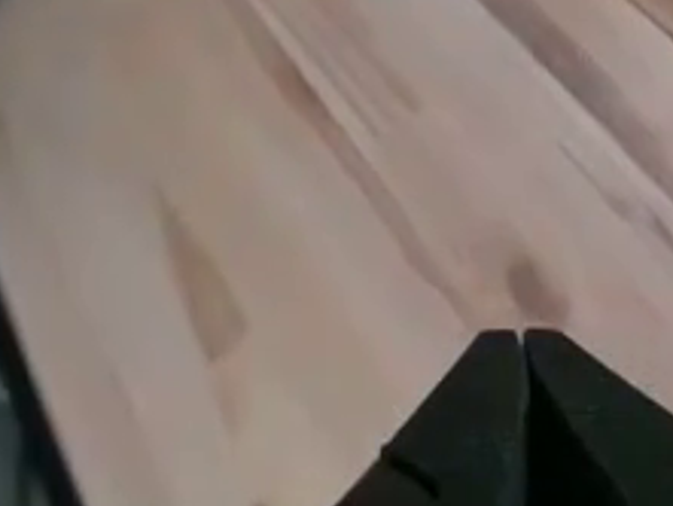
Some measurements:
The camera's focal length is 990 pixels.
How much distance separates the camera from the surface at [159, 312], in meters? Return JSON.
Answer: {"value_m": 0.520}
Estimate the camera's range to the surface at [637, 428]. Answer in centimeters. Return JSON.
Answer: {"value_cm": 7.7}
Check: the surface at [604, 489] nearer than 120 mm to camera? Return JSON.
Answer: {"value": true}
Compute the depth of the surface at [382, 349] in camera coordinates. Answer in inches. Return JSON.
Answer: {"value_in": 17.0}
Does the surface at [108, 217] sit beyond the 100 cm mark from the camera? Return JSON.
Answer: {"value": false}
